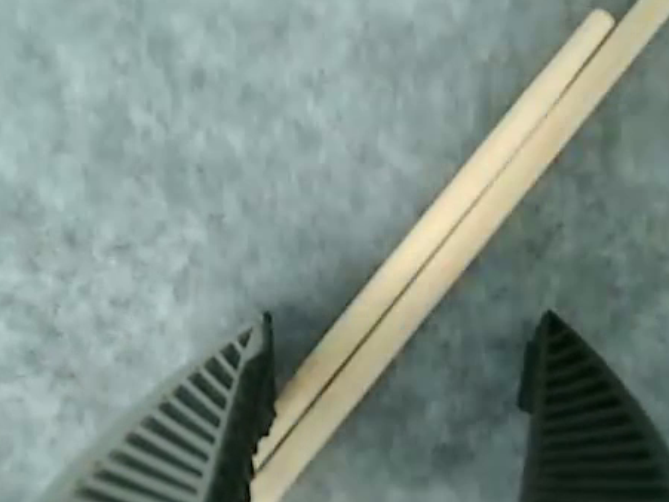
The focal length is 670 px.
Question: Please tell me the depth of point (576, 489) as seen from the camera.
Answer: ~8.3 cm

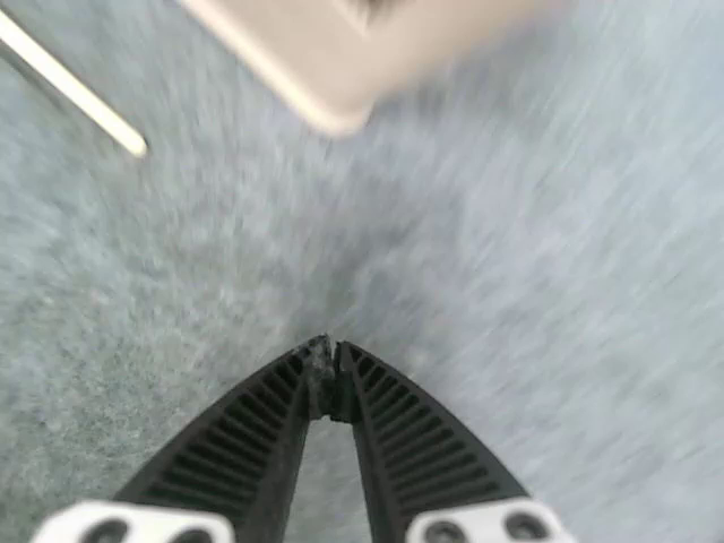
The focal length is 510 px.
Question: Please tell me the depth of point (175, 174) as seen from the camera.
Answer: ~16.5 cm

